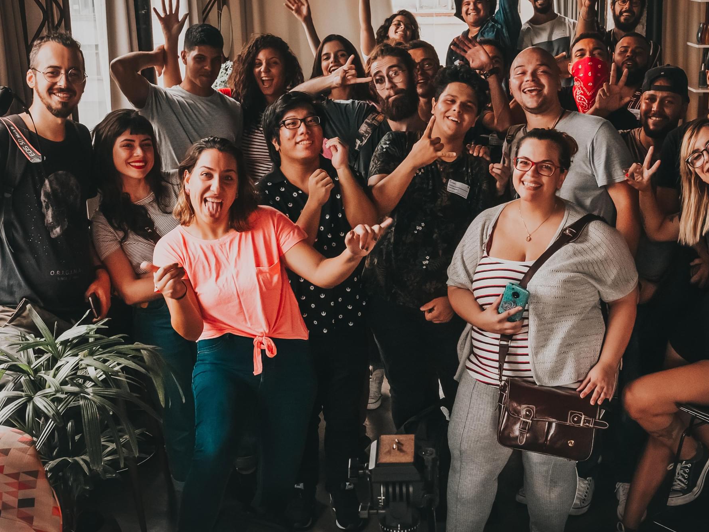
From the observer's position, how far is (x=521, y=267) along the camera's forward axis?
2.49 m

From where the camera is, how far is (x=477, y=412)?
2605mm

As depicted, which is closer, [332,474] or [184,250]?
[184,250]

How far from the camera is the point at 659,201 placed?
9.74ft

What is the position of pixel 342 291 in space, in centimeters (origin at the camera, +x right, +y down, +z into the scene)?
(-4, 9, 283)

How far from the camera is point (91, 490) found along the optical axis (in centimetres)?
297

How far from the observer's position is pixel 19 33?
3.46m

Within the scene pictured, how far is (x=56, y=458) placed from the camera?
2.40 m

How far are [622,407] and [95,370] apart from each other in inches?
79.1

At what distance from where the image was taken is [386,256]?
2.87 meters

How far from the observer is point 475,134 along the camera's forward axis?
2970 millimetres

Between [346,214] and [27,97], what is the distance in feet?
5.21

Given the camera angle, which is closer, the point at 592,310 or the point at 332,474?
the point at 592,310

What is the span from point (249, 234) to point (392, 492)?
3.08ft

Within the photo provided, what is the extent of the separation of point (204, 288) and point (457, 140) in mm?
995

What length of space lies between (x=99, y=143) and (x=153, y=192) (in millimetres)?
247

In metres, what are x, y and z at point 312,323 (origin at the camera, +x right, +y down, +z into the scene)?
(-0.14, 0.20, 2.82)

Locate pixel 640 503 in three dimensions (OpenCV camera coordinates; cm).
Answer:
(99, 82, 281)

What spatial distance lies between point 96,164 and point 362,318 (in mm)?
1058

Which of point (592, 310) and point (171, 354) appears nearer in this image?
point (592, 310)

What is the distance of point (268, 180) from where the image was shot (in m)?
2.82
